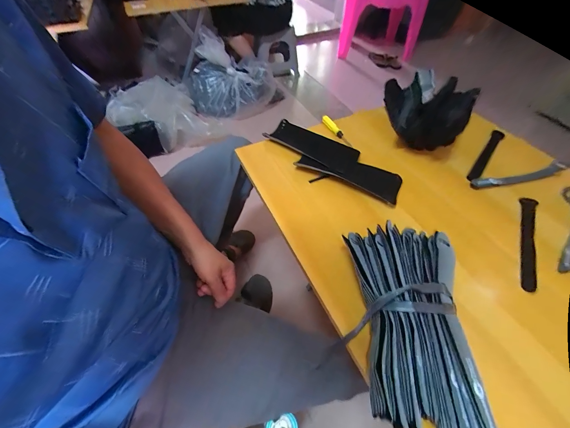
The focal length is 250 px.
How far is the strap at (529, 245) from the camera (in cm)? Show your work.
Edge pixels: (528, 198), (528, 292)
Physical size across the view ≈ 15.1 cm
Size in pixels = 292 - 198 = 94 px
Distance = focal length · physical size / size in pixels = 250 · 15.1 / 94 = 40.2 cm
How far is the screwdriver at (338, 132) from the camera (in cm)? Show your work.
Edge pixels: (322, 116), (351, 146)
Physical size across the view ≈ 9.5 cm
Size in pixels = √((351 - 322)² + (146 - 116)²) = 42 px
Distance = focal length · physical size / size in pixels = 250 · 9.5 / 42 = 56.5 cm
